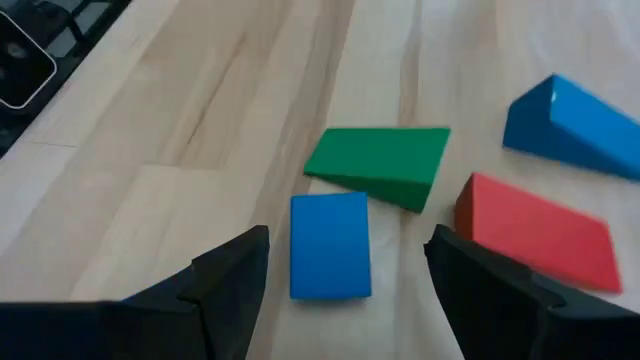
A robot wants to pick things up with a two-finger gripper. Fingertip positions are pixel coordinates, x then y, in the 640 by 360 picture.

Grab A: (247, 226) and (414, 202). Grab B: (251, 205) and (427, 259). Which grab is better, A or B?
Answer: B

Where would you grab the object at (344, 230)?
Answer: [[269, 256], [391, 253]]

